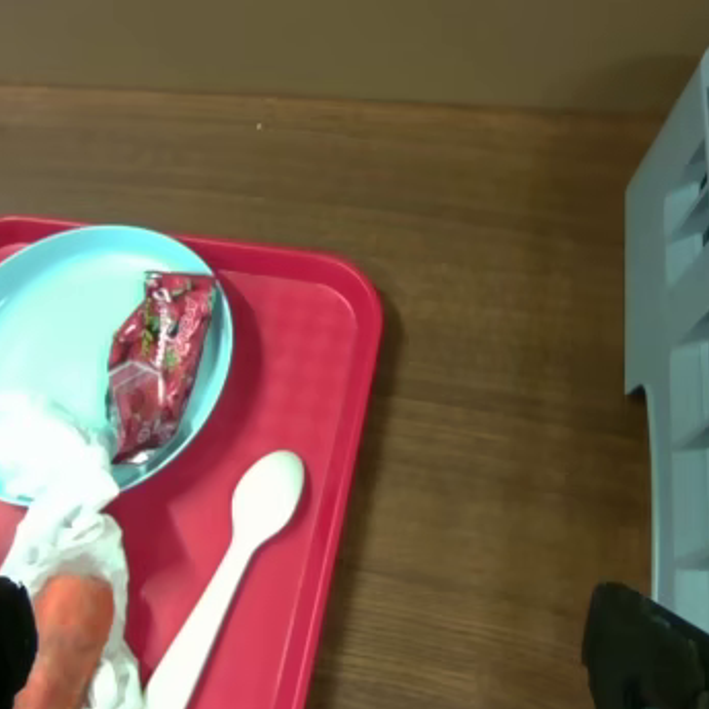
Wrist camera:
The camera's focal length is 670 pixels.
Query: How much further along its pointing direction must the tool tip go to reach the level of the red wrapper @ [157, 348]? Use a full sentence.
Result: The approach-axis offset between the TCP and the red wrapper @ [157, 348] is 28.3 cm.
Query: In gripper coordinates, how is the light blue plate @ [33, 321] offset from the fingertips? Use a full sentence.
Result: The hand-frame displacement from the fingertips to the light blue plate @ [33, 321] is 17.3 cm left, 7.8 cm down and 32.4 cm forward.
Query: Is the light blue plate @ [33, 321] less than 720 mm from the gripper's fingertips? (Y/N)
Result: Y
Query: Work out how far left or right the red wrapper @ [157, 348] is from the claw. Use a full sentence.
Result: The lateral move that lines the hand up with the red wrapper @ [157, 348] is 8.6 cm left.
